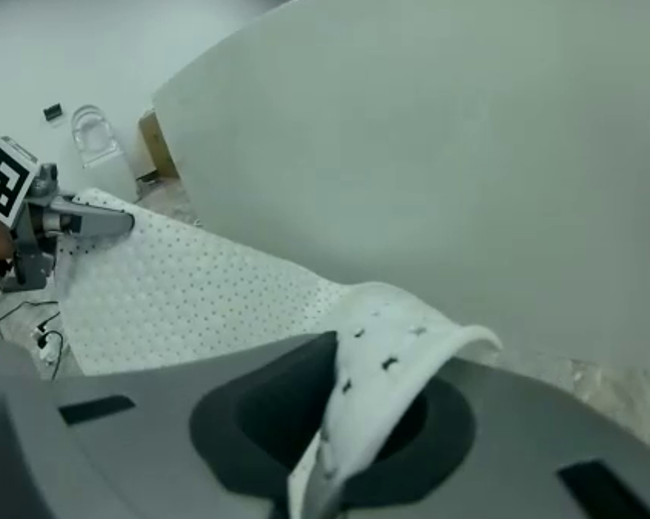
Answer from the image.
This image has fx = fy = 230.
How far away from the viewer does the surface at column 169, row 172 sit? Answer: Roughly 2.03 m from the viewpoint.
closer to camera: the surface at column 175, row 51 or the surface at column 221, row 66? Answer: The surface at column 221, row 66 is the nearer one.
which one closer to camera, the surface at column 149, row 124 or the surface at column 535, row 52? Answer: The surface at column 535, row 52.
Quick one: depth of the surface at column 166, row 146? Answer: Somewhere near 1.78 m.
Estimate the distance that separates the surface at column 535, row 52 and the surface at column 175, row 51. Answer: ~3.42 m
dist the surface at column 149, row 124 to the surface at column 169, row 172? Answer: Estimated: 0.52 m.
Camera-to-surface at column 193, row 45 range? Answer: 1.91 m from the camera.
